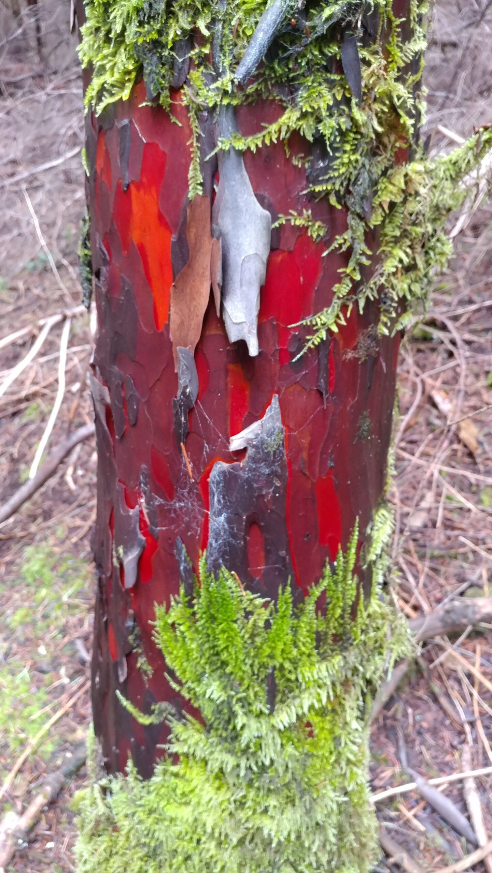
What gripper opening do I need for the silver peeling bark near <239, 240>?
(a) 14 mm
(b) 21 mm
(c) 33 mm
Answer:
(c)
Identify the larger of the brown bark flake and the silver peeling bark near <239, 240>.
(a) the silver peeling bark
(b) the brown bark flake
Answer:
(a)
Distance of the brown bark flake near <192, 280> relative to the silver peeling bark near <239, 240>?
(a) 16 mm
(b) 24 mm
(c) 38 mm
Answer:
(c)
